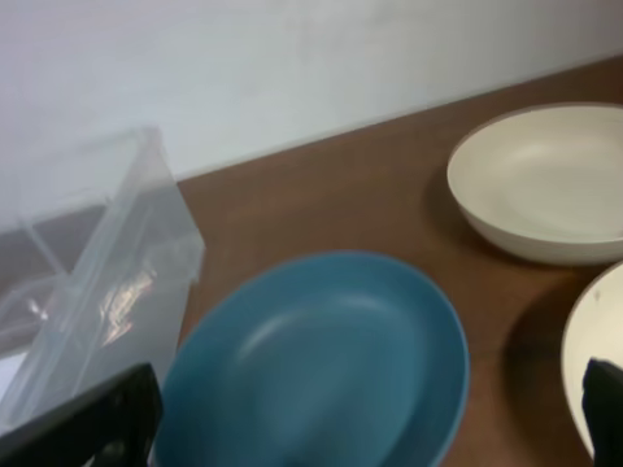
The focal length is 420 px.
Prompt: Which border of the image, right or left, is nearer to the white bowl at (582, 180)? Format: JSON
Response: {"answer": "right"}

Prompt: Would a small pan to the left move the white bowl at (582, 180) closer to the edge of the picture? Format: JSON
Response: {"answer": "yes"}

